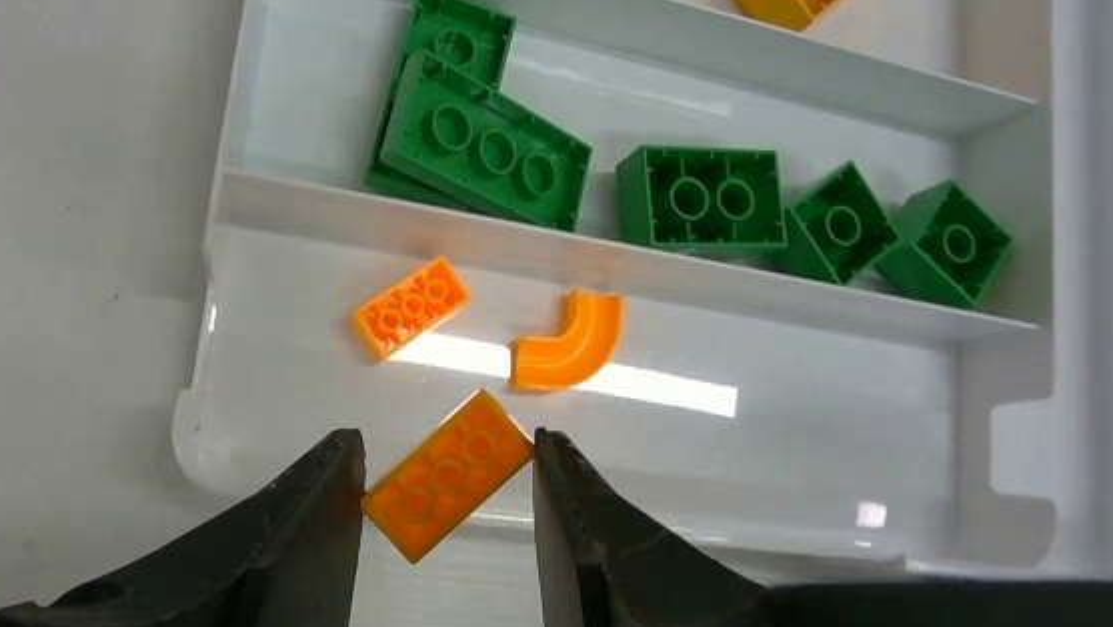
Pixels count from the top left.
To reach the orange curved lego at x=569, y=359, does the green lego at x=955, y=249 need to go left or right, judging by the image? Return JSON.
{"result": "left"}

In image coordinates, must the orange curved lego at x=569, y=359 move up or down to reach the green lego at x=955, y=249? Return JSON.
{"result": "up"}

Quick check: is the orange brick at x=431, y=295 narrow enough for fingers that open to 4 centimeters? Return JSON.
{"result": true}

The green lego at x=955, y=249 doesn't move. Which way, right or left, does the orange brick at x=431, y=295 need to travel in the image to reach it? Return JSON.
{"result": "right"}

